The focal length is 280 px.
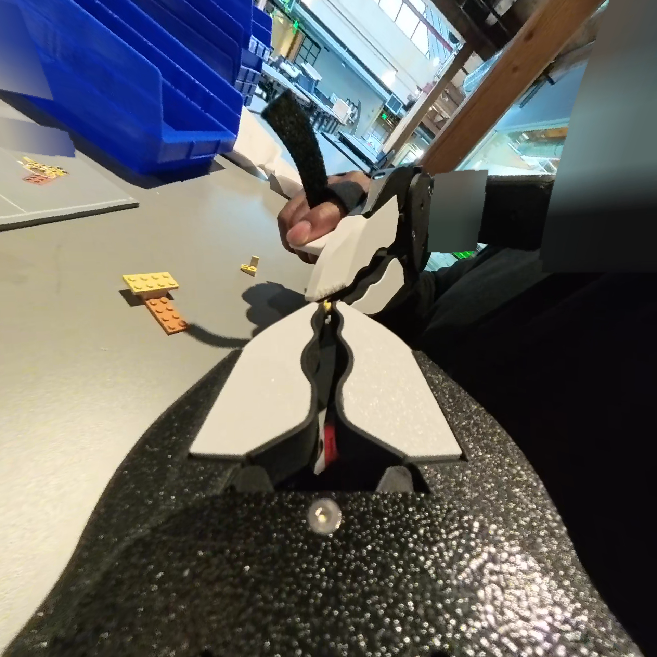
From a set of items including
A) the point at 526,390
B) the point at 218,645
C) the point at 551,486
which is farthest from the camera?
the point at 526,390

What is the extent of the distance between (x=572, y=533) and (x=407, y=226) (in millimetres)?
204

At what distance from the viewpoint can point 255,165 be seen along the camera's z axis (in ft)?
1.680

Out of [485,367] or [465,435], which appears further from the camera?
[485,367]

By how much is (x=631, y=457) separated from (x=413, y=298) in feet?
0.728

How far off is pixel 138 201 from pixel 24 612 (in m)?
0.298

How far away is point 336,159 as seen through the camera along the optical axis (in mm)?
1778

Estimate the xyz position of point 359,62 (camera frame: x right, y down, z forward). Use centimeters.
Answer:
(55.6, -471.7, 489.3)

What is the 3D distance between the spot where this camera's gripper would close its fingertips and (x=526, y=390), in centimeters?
17.2

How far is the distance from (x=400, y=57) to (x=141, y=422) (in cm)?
682.5

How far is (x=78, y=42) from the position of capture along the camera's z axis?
236 mm

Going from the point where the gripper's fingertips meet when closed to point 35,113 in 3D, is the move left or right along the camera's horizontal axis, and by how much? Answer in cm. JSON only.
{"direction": "left", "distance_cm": 28.3}

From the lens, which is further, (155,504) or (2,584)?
(2,584)

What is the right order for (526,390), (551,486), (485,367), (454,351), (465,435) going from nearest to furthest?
1. (465,435)
2. (551,486)
3. (526,390)
4. (485,367)
5. (454,351)

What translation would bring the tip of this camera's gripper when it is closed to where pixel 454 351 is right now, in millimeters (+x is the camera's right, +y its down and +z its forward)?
(120, 33, 118)

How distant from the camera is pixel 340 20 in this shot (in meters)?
4.610

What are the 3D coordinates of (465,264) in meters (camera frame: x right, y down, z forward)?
(0.184, -0.085, 0.368)

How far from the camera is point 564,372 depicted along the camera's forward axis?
0.194m

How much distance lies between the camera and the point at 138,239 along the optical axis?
0.789 ft

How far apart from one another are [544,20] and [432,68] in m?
5.034

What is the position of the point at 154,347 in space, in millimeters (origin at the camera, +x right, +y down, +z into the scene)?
(-117, 13, 185)

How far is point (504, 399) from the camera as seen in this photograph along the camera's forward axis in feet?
0.691

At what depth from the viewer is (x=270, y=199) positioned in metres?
0.496

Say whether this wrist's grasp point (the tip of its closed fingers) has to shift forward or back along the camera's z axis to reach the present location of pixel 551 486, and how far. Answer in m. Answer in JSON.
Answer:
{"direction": "forward", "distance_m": 0.021}

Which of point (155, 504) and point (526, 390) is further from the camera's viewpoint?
point (526, 390)

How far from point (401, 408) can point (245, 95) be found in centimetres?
85.5

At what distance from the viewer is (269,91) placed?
4.278m
